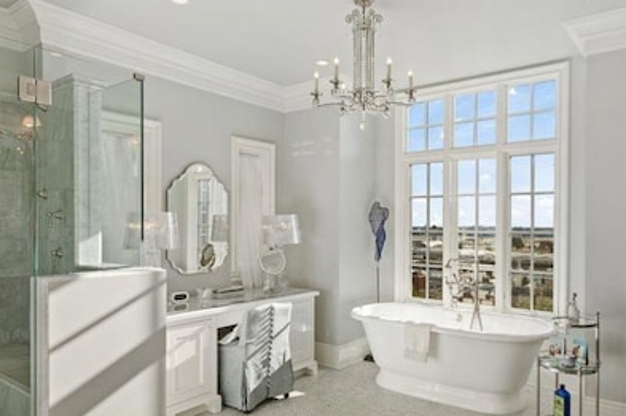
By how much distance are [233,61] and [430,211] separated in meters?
2.39

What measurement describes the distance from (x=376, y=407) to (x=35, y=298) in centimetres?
252

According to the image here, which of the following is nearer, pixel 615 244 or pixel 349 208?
pixel 615 244

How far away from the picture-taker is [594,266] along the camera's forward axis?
10.7ft

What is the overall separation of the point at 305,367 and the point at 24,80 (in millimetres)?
3159

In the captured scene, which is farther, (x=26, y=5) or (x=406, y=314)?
(x=406, y=314)

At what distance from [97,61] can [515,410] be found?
4.06 metres

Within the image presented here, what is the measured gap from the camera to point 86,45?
3.62 m

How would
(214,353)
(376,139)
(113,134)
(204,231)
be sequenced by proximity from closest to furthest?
(113,134) → (214,353) → (204,231) → (376,139)

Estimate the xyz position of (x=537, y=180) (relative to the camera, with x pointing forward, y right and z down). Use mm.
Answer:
(4228, 2050, -243)

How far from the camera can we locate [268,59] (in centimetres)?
426

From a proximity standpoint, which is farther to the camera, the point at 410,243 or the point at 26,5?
the point at 410,243

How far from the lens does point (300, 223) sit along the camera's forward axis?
16.5 feet

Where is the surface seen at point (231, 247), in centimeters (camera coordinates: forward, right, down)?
(464, -76, 39)

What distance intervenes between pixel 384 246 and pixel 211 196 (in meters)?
1.91

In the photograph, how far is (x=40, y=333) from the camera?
2261 mm

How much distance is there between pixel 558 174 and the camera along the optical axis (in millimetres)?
4038

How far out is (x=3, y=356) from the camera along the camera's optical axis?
2.66m

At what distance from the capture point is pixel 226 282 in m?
4.58

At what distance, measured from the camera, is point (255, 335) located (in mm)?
3701

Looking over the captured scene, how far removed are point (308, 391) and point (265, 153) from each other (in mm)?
2388

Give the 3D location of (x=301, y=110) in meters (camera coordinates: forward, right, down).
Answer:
(5.09, -0.10, -1.00)

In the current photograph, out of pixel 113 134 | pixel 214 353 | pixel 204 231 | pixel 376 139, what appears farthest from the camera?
pixel 376 139
